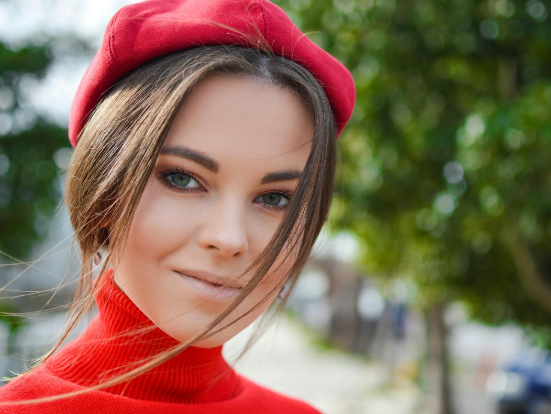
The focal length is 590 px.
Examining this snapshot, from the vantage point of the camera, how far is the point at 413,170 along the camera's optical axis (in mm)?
5651

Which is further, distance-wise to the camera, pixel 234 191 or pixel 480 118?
pixel 480 118

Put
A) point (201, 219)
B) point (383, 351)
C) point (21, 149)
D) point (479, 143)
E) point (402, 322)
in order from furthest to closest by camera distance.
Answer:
point (402, 322) → point (383, 351) → point (21, 149) → point (479, 143) → point (201, 219)

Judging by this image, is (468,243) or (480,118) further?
(468,243)

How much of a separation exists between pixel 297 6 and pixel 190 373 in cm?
433

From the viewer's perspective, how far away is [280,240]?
1136mm

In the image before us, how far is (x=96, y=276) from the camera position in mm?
1329

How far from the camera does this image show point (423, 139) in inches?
201

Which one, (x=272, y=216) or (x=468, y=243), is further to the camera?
(x=468, y=243)

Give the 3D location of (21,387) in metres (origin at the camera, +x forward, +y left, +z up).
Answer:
(1.22, 0.52, -0.37)

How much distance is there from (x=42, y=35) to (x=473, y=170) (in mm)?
4540

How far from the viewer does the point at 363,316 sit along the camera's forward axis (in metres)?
19.0

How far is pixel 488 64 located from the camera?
16.7 ft

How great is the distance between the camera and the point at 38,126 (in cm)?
603

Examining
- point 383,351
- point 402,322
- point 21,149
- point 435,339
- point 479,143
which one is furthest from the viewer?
point 402,322

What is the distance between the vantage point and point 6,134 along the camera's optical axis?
5948mm

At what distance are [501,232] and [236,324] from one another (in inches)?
183

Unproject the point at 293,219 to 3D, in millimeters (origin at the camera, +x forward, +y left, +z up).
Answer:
(1146, -35, -24)

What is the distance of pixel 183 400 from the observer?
1316 mm

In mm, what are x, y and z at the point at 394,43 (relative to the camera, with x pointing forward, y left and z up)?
(4849, -973, 1328)

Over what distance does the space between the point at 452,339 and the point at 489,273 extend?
377cm

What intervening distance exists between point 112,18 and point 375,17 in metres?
3.90

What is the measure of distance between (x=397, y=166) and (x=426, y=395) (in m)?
5.44
